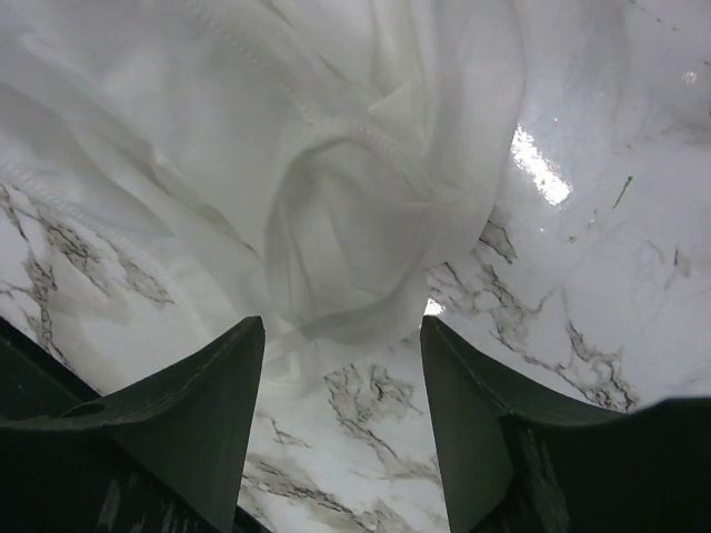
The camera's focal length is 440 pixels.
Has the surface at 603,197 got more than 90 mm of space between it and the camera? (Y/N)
Y

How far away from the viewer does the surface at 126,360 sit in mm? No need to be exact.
221 mm

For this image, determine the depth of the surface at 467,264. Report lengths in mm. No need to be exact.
185 mm

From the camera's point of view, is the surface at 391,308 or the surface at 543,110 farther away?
The surface at 391,308

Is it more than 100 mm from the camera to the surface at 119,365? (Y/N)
Y

